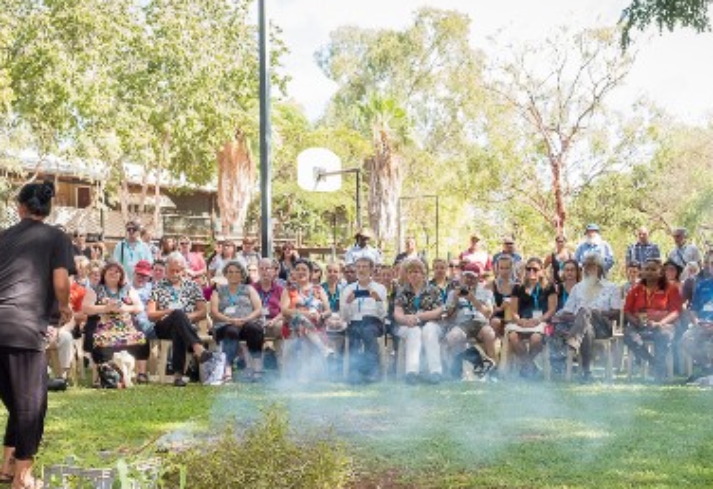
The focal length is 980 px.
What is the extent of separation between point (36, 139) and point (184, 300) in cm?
1777

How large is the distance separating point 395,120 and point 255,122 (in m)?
7.06

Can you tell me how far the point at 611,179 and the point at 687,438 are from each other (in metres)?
35.1

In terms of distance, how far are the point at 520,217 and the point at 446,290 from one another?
30.8m

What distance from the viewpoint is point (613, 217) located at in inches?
1662

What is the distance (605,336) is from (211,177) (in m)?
27.2

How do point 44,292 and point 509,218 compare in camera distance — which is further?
point 509,218

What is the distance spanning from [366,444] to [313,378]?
18.1 ft

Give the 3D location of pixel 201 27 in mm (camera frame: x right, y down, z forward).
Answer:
(-4584, -6413, 29236)

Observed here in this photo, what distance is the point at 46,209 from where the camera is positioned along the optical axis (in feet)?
19.0

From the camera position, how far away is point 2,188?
28941mm

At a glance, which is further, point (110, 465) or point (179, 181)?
point (179, 181)

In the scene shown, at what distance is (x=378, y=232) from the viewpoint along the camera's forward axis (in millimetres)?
36336

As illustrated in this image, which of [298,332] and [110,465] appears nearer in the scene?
[110,465]

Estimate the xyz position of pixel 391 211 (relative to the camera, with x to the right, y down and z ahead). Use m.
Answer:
(1.29, -1.21, 36.26)

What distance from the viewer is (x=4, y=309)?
221 inches

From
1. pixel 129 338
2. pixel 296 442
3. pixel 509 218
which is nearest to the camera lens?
pixel 296 442

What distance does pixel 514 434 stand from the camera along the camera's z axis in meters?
8.15

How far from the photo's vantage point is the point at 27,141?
2952 centimetres

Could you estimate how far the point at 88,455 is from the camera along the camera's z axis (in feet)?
23.1

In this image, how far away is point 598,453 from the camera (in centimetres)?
722

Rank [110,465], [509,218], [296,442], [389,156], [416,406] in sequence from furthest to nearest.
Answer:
1. [509,218]
2. [389,156]
3. [416,406]
4. [296,442]
5. [110,465]

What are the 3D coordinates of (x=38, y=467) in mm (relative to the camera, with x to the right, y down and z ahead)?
(-2181, 1530, 6613)
